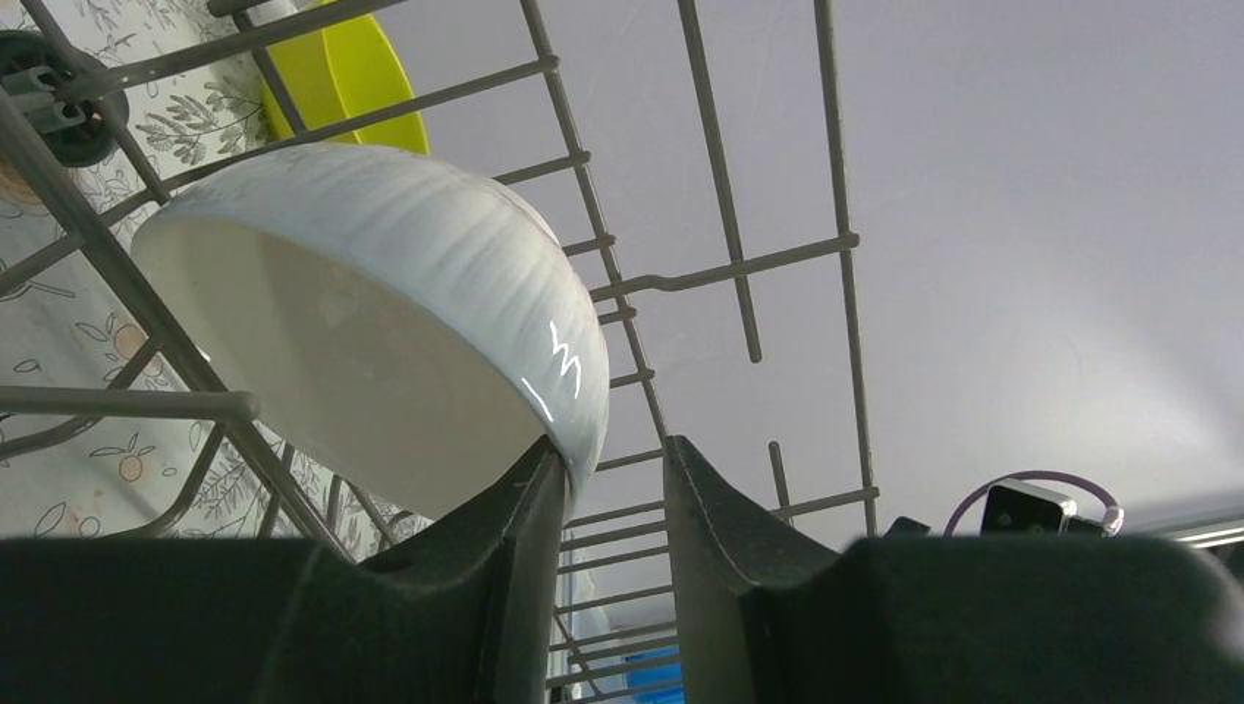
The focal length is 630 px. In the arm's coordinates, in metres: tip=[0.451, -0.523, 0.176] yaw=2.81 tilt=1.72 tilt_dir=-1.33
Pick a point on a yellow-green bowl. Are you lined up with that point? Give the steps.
Yellow-green bowl: at (313, 59)
Spot straight below the gripper: (28, 591)
Gap right in the image: about -0.146 m (measured parallel to the ground, though from here the point appears right of the landing spot)
Gap up in the image: about 0.179 m
Image right, in the arm's axes = (cos(yaw), sin(yaw)) = (cos(2.81), sin(2.81)) = (-0.946, 0.326)
Image up, in the arm's axes = (-sin(yaw), cos(yaw)) = (-0.326, -0.946)
Move = gap right * image right + gap up * image up = -0.146 * (-0.946, 0.326) + 0.179 * (-0.326, -0.946) = (0.080, -0.217) m
New position = tip + move = (0.451, -0.523) + (0.080, -0.217) = (0.531, -0.740) m
Distance to move = sqrt(0.080^2 + (-0.217)^2) = 0.231 m
Lined up (within 0.02 m)? 0.231 >= 0.02, so no
